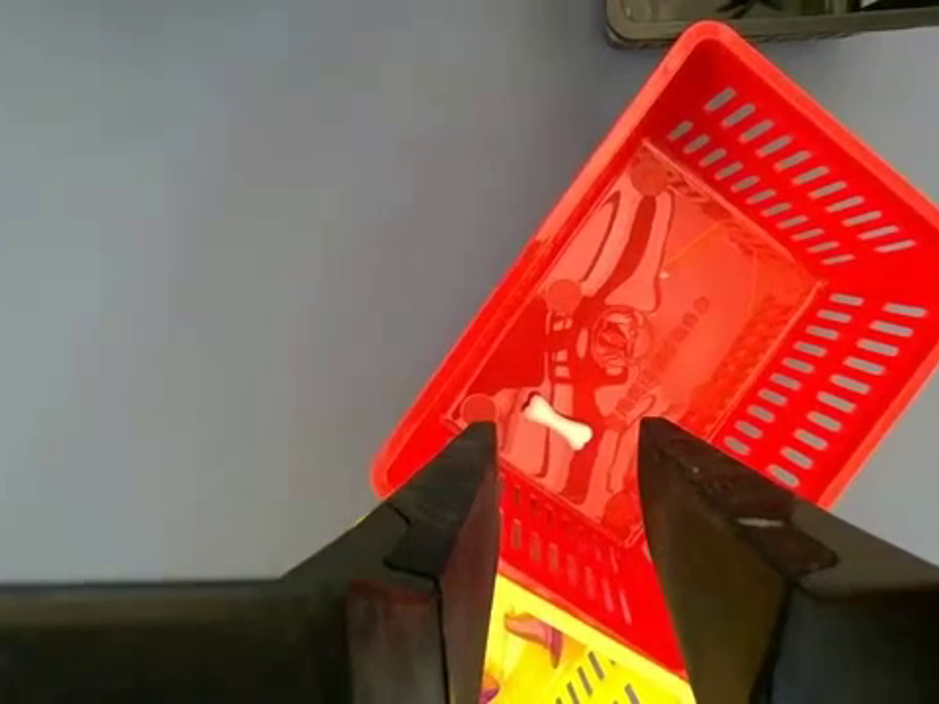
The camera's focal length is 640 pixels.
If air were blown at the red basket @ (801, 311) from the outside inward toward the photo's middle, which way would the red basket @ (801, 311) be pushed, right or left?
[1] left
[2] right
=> 1
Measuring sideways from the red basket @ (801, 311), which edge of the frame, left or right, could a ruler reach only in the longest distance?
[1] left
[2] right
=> 1
